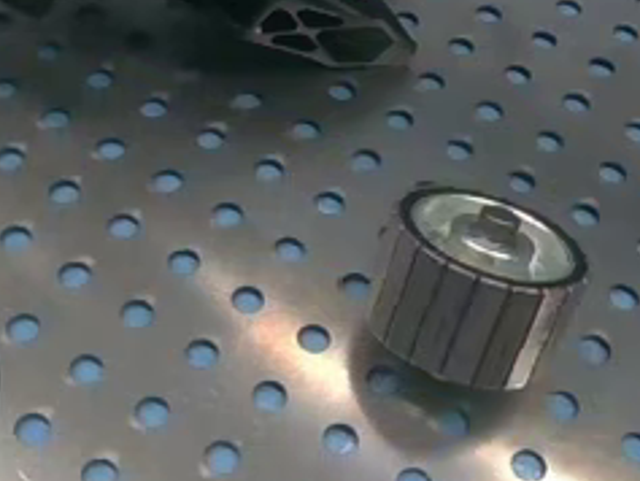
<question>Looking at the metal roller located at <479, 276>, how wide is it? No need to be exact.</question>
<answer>3 centimeters</answer>
